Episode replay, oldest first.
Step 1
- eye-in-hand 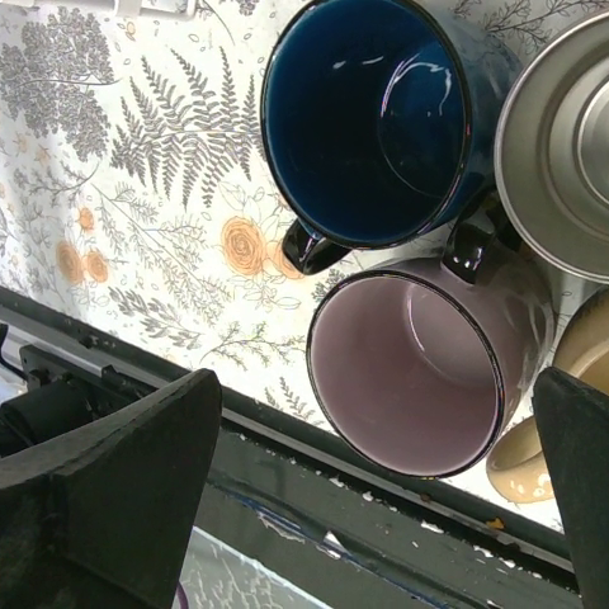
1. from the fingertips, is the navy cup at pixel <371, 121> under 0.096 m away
No
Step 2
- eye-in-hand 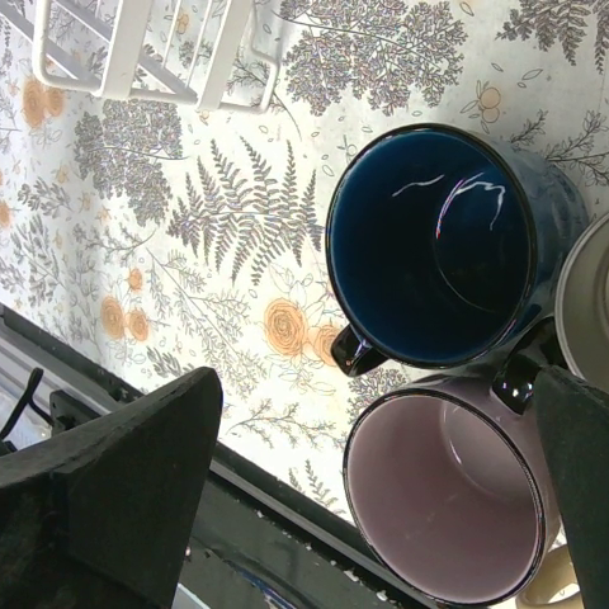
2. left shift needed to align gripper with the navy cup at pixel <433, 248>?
No
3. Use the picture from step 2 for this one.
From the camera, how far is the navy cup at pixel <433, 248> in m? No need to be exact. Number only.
0.28
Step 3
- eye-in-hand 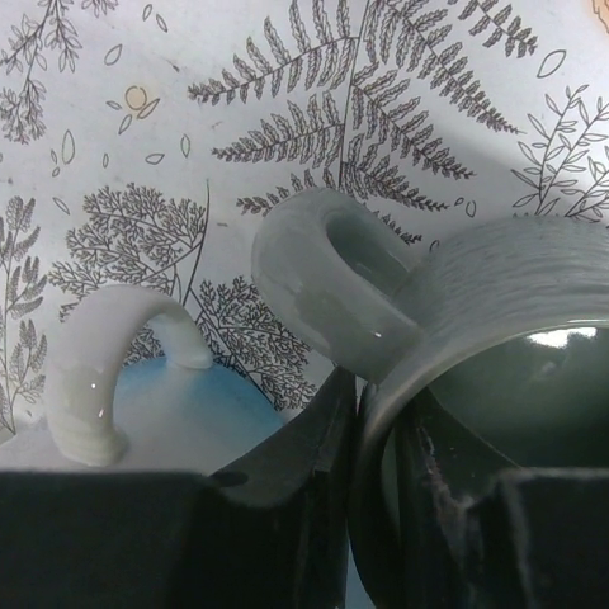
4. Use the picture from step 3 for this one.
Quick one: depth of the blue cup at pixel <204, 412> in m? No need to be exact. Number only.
0.17
